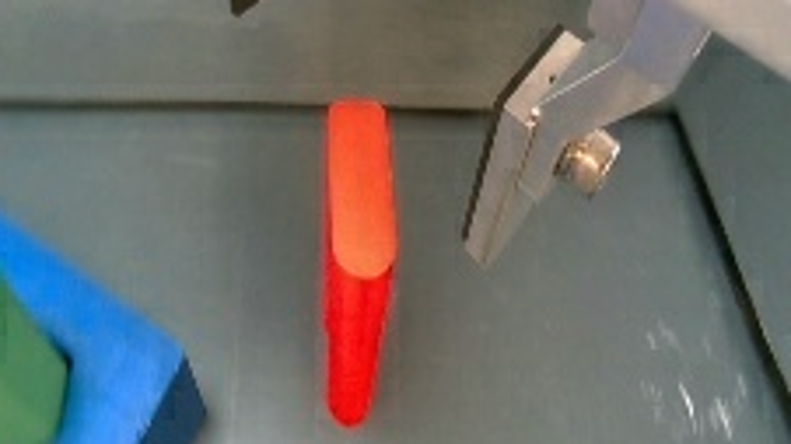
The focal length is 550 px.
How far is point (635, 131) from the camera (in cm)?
32.3
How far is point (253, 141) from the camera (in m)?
0.312
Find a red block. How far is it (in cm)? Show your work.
Location: (358, 222)
Edges: (327, 263), (393, 263)
Span in pixels = 393 - 327 = 66 px
True span ~ 2.0 cm
Distance from the camera = focal length * true span / span in pixels = 550 * 2.0 / 66 = 16.7 cm
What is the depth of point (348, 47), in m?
0.310
